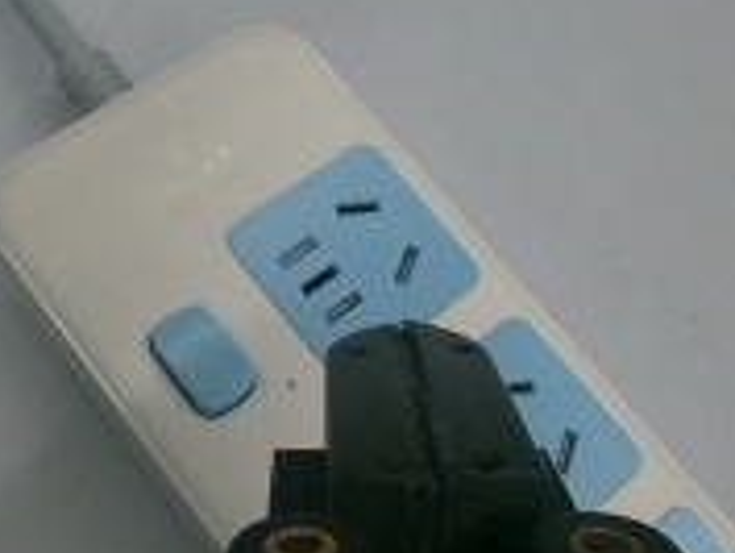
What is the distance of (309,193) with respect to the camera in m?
0.16

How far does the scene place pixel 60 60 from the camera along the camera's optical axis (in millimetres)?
187

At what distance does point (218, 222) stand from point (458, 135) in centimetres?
7.3

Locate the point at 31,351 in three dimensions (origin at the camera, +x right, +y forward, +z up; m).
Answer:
(-0.066, 0.172, -0.015)

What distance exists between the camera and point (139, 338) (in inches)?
5.86

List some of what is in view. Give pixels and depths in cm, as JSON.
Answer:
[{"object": "blue switch", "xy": [193, 359], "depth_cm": 14.8}, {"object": "strip", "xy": [164, 197], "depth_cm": 15.9}]

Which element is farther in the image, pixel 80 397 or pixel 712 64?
pixel 712 64

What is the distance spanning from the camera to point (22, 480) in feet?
0.53

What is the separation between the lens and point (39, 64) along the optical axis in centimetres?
19.5

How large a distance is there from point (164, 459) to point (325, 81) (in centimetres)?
7.8

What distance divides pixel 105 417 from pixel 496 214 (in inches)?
3.75

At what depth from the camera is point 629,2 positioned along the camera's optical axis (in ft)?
0.77

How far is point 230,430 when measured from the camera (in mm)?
146

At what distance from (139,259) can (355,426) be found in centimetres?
8.1

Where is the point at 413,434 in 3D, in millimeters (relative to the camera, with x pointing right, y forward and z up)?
(4, 83, -15)

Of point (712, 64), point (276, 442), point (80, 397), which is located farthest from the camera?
point (712, 64)

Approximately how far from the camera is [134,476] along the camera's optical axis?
0.546 feet

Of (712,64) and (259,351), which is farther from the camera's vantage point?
(712,64)
